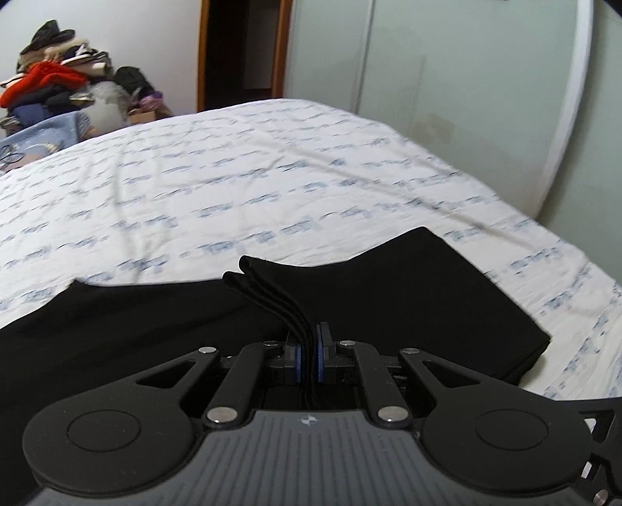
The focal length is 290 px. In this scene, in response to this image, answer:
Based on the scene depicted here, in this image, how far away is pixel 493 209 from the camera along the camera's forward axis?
1.150ft

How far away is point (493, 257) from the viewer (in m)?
0.28

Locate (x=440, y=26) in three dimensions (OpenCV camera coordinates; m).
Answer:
(0.356, -0.634, 0.538)

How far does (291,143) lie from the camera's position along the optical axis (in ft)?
1.48

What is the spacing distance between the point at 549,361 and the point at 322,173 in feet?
1.11

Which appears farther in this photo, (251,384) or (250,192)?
(250,192)

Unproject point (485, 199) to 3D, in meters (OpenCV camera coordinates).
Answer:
(0.257, -0.088, 0.364)

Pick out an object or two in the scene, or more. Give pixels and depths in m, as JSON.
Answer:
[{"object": "black pants", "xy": [408, 296], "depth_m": 0.213}]

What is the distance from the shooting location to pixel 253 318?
7.62 inches

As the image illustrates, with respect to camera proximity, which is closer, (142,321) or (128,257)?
(142,321)

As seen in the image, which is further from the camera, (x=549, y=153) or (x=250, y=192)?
(x=549, y=153)

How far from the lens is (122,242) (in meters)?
0.25

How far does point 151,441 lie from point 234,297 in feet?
0.53

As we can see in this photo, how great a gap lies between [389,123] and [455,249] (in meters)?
0.73

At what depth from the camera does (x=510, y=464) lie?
1.40 inches

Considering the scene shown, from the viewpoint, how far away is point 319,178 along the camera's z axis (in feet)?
1.20

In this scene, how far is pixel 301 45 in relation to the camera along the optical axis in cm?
122.9

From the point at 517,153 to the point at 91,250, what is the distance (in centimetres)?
77.4
